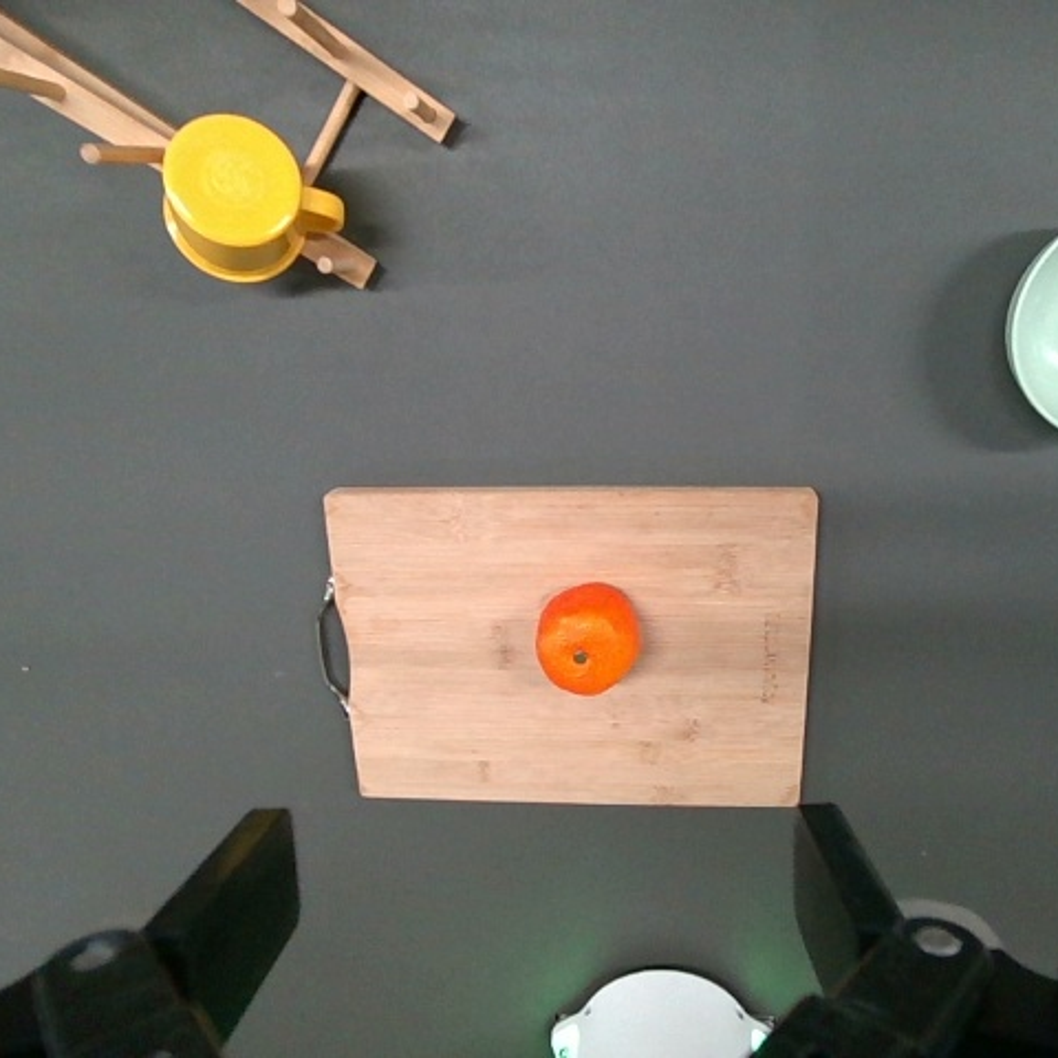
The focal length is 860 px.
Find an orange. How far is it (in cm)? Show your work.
Pixel: (587, 629)
Endpoints: (588, 583), (588, 693)
Apparent size = 693 − 583 = 110 px
Physical size ≈ 7.4 cm
Distance = focal length × physical size ÷ apparent size = 860 × 7.4 ÷ 110 = 57.9 cm
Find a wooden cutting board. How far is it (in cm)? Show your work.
Pixel: (446, 574)
Endpoints: (349, 640), (807, 648)
Apparent size = √((807 − 349)² + (648 − 640)²) = 458 px
Physical size ≈ 32.3 cm
Distance = focal length × physical size ÷ apparent size = 860 × 32.3 ÷ 458 = 60.7 cm
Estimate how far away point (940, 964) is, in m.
0.10
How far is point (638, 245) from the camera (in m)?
0.53
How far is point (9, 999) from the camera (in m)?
0.10
